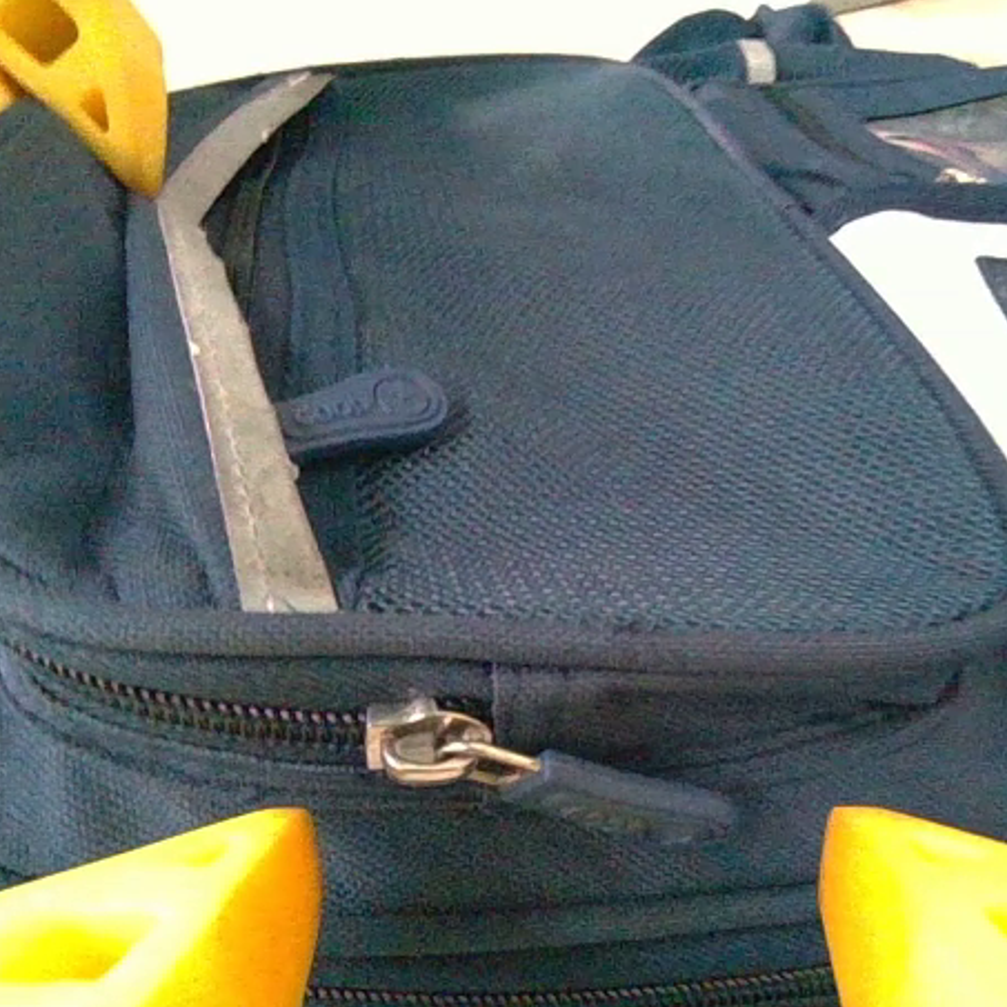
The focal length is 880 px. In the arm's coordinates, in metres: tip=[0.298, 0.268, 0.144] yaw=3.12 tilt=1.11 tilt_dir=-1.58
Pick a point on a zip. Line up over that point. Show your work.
Zip: pixel (796, 988)
Going straight down, the gripper lands at: (577, 920)
Offset right in the image ≈ 0.031 m
Offset up in the image ≈ -0.006 m
Image right, in the arm's axes = (cos(yaw), sin(yaw)) = (cos(3.12), sin(3.12)) = (-1.000, 0.022)
Image up, in the arm's axes = (-sin(yaw), cos(yaw)) = (-0.022, -1.000)
Move = offset right · image right + offset up · image up = 0.031 · (-1.000, 0.022) + (-0.006) · (-0.022, -1.000) = (-0.031, 0.007) m
Target = tip + move = (0.298, 0.268) + (-0.031, 0.007) = (0.267, 0.275) m
Length of the move = √((-0.031)² + 0.007²) = 0.032 m
Lined up before the move (within 0.02 m)? 0.032 ≥ 0.02, so no
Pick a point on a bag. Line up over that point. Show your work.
Bag: pixel (481, 447)
Going straight down, the gripper lands at: (577, 920)
Offset right in the image ≈ -0.013 m
Offset up in the image ≈ 0.064 m
Image right, in the arm's axes = (cos(yaw), sin(yaw)) = (cos(3.12), sin(3.12)) = (-1.000, 0.022)
Image up, in the arm's axes = (-sin(yaw), cos(yaw)) = (-0.022, -1.000)
Move = offset right · image right + offset up · image up = -0.013 · (-1.000, 0.022) + 0.064 · (-0.022, -1.000) = (0.012, -0.064) m
Target = tip + move = (0.298, 0.268) + (0.012, -0.064) = (0.310, 0.204) m
Length of the move = √(0.012² + (-0.064)²) = 0.065 m
Lined up before the move (within 0.02 m)? 0.065 ≥ 0.02, so no
